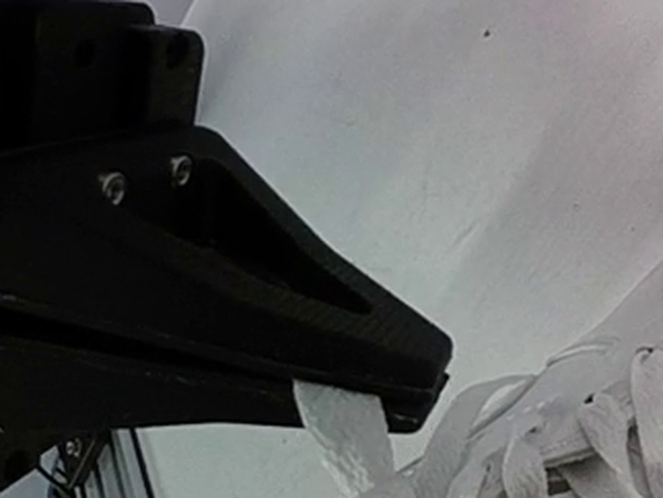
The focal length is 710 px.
Of the point at column 596, row 429 and the point at column 445, row 196, the one sitting further away is the point at column 445, row 196.
The point at column 83, row 93 is at a depth of 13.3 cm.
A straight line from the point at column 396, row 5 to the point at column 19, row 289 would be 28.2 cm long.
Checking the point at column 491, row 120 against the point at column 396, row 5, the one with less depth is the point at column 491, row 120.
The distance from the camera to the point at column 264, row 15 exceeds that to the point at column 19, row 289 by 35.1 cm.
